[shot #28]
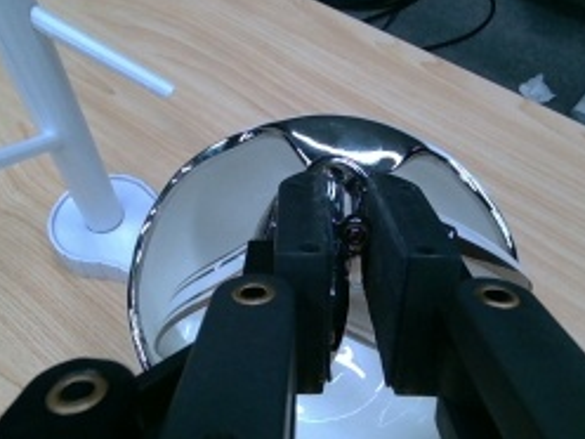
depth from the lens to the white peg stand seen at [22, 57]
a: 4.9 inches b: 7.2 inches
b
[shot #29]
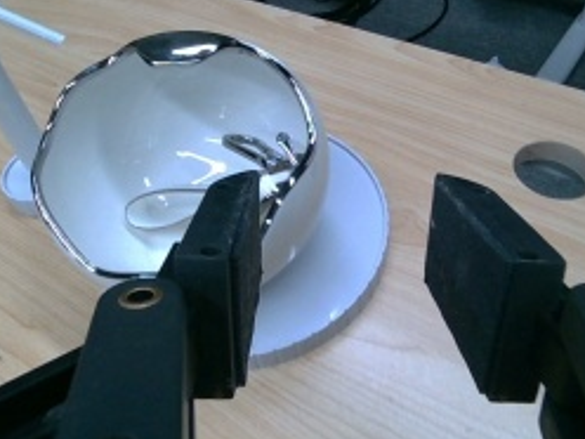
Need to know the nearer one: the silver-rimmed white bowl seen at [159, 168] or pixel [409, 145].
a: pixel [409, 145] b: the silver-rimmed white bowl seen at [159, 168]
b
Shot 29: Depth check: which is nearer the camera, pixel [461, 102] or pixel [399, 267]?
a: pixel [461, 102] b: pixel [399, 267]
b
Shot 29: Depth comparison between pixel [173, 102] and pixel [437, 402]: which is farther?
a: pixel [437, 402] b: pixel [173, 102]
b
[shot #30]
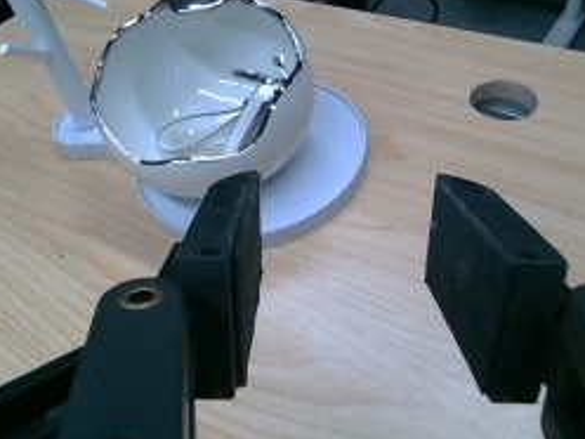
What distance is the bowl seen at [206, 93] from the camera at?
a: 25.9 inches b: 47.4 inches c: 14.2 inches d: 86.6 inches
c
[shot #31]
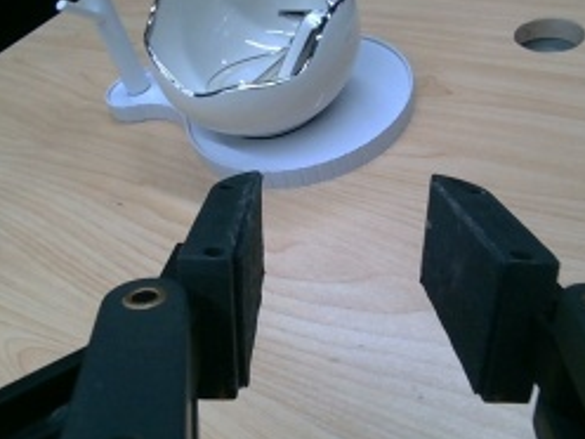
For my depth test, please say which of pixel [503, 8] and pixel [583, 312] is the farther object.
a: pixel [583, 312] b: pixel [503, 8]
b
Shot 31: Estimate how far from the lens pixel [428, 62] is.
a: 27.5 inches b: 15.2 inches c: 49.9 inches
b
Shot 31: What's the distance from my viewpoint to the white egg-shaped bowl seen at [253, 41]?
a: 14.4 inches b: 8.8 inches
a
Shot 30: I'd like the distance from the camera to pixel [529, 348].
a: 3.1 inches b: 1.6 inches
a
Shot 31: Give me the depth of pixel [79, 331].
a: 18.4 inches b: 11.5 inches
b
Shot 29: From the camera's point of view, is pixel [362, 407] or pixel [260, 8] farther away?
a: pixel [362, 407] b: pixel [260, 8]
b
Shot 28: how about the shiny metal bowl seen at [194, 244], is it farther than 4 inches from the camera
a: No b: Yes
b
